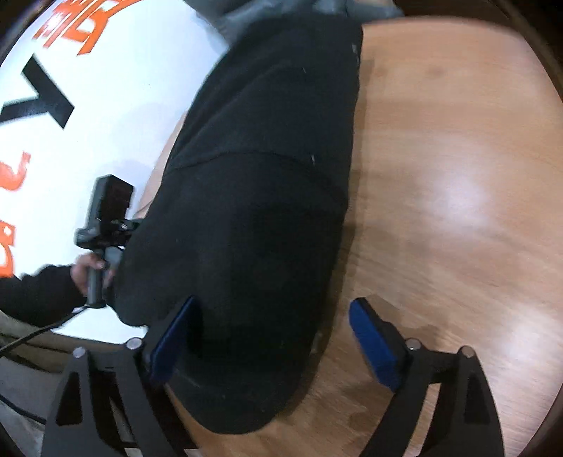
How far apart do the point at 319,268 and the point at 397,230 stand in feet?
0.243

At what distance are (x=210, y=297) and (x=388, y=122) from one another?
0.710 feet

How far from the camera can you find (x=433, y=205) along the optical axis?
135 millimetres

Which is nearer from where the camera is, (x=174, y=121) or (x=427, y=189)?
(x=427, y=189)

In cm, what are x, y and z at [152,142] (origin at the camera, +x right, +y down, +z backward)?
(-51.1, -40.3, -75.2)

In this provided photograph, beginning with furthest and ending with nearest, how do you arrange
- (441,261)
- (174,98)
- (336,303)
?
(174,98), (336,303), (441,261)

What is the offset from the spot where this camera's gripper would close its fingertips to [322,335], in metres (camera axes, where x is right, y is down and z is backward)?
(0.040, 0.045, -0.037)

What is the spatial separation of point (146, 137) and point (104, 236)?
2.676 feet

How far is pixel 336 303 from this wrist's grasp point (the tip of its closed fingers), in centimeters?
6.5

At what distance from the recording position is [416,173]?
0.148m

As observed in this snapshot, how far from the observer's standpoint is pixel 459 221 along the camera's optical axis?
11.8 centimetres

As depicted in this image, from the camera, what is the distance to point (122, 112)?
0.615 m

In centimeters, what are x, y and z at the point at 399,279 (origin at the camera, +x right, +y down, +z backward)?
(9.2, 3.1, -13.9)

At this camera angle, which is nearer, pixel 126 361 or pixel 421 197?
pixel 126 361

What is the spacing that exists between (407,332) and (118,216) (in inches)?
9.91

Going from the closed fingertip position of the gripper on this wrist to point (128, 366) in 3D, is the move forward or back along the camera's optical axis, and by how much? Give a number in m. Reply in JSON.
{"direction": "back", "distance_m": 0.071}

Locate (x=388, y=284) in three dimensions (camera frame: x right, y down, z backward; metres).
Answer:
(0.085, 0.035, -0.143)

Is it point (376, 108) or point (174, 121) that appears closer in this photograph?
point (376, 108)

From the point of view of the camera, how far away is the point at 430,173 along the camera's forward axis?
0.140 metres

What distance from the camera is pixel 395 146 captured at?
16.3 cm

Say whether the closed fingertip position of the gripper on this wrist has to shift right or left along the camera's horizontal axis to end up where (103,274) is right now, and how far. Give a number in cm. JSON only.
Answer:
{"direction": "left", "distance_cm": 14.2}

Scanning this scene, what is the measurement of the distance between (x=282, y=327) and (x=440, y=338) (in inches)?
4.39

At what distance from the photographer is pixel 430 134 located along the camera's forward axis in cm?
14.3

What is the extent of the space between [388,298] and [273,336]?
0.090m

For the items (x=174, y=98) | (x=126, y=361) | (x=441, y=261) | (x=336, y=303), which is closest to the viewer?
(x=126, y=361)

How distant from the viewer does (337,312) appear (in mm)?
163

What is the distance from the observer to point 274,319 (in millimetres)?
113
